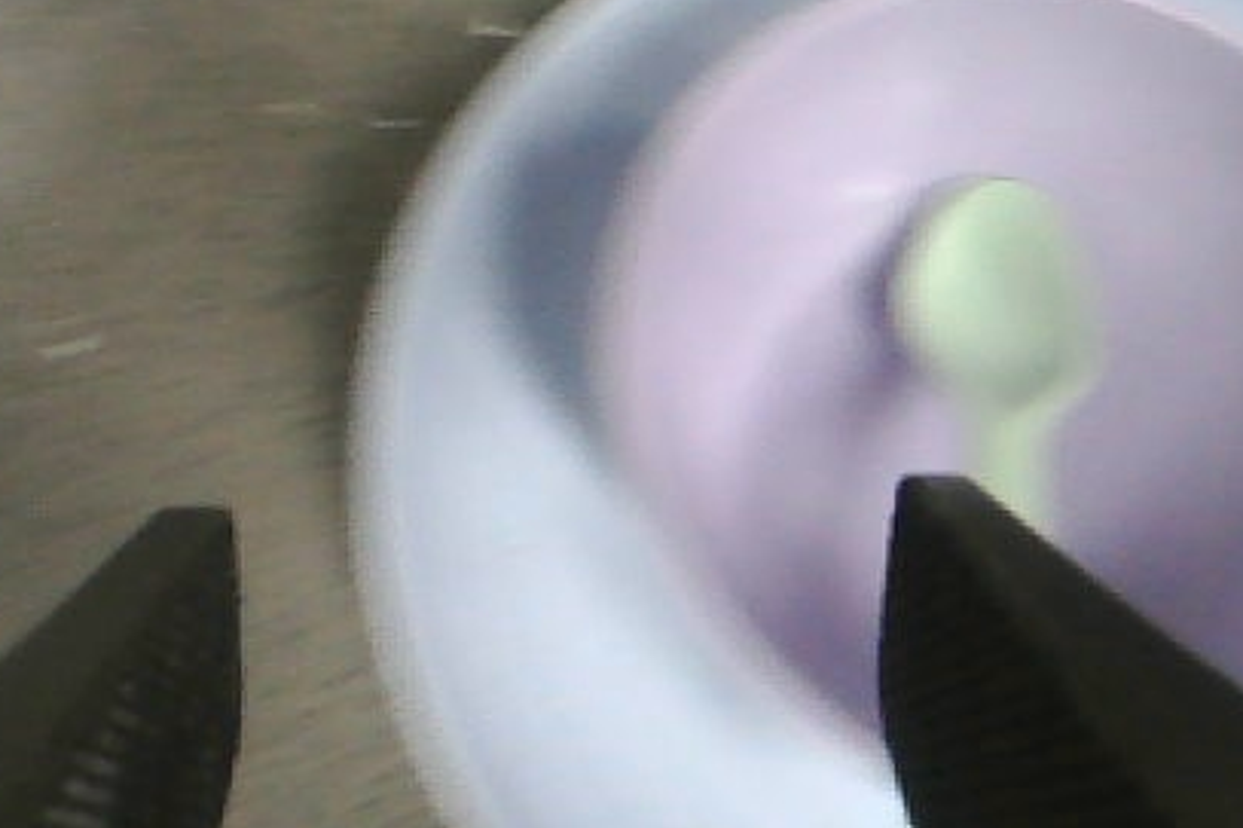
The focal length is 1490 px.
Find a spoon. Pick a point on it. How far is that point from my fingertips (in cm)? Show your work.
Where the fingertips would meet: at (558, 581), depth ≈ 12.0 cm
Spoon: at (987, 291), depth ≈ 28.5 cm
Ahead = object depth - fingertip depth = 28.5 - 12.0 = 16.5 cm
Right of the fingertips ≈ 8.2 cm
Down from the fingertips ≈ -1.4 cm
Distance = √(ahead² + right² + down²) = √(16.5² + 8.2² + (-1.4)²) = 18.5 cm
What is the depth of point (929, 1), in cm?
26.9
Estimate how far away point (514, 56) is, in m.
0.315
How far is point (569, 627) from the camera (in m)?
0.263
